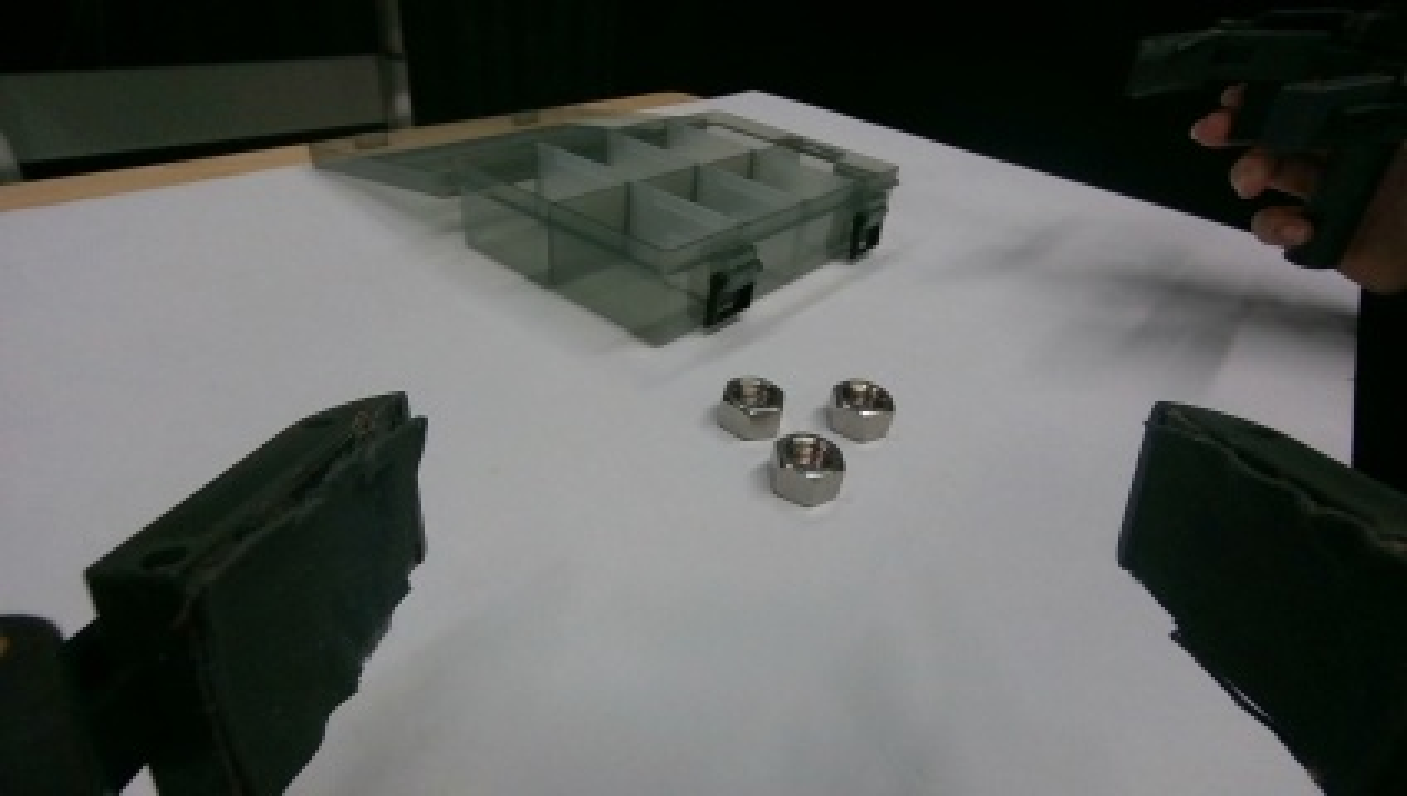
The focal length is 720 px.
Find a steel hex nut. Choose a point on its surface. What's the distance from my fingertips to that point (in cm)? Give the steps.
Where the fingertips would meet: at (769, 439), depth ≈ 11.2 cm
Steel hex nut: at (861, 402), depth ≈ 25.9 cm
Forward = object depth − fingertip depth = 25.9 − 11.2 = 14.7 cm
Right of the fingertips ≈ 4.7 cm
Down from the fingertips ≈ -0.4 cm
Straight-line distance = √(forward² + right² + down²) = √(14.7² + 4.7² + (-0.4)²) = 15.4 cm
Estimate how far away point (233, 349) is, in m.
0.251
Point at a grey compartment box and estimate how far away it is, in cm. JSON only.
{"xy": [662, 213], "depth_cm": 31.8}
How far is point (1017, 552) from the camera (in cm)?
21.5
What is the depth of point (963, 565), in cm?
20.8
